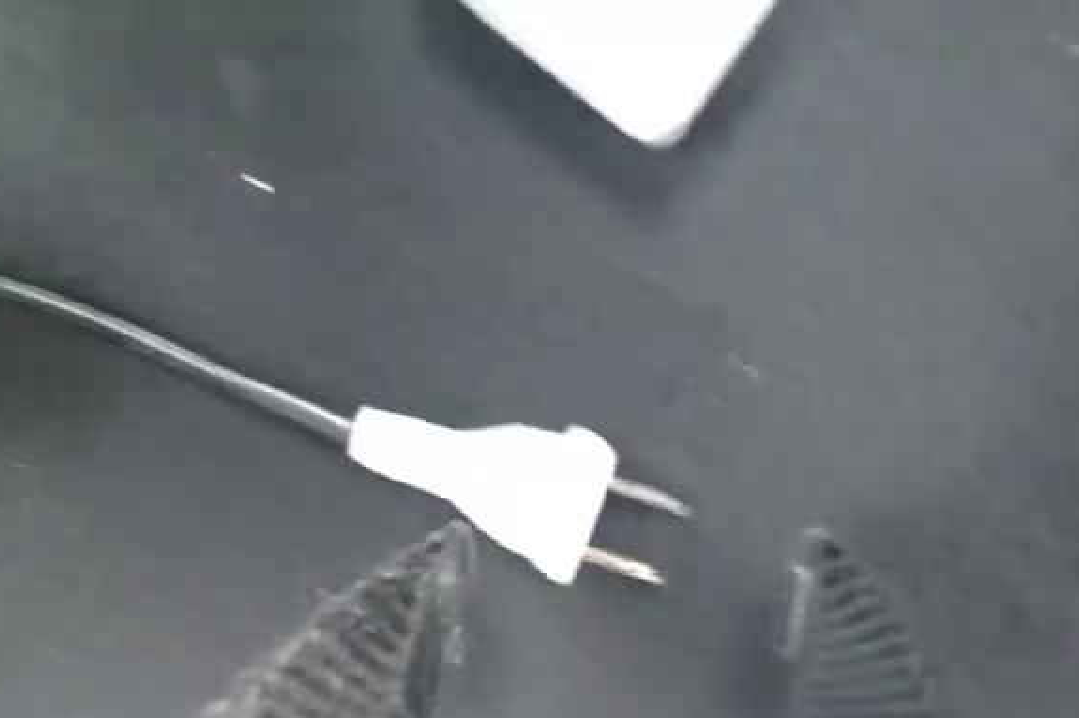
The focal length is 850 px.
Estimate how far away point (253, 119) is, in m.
0.14
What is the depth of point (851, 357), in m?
0.14
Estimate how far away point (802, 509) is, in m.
0.15
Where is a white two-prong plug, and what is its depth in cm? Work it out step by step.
Location: (532, 485)
Edge pixels: (487, 534), (550, 431)
Apparent span = sqrt((550 - 487)**2 + (534 - 431)**2) = 121 px
Physical span ~ 2.2 cm
Depth = focal length * physical span / apparent span = 850 * 2.2 / 121 = 15.5 cm
